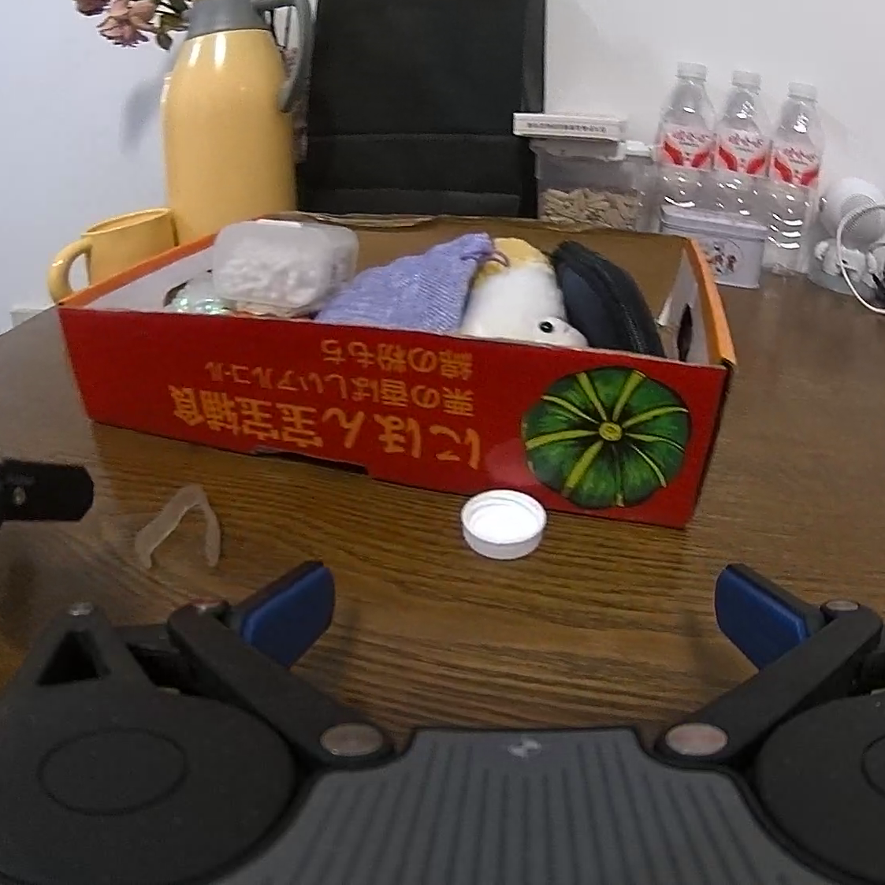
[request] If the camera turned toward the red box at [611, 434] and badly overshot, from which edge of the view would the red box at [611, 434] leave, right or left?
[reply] left
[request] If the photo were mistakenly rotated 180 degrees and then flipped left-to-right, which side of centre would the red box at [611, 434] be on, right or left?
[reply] right
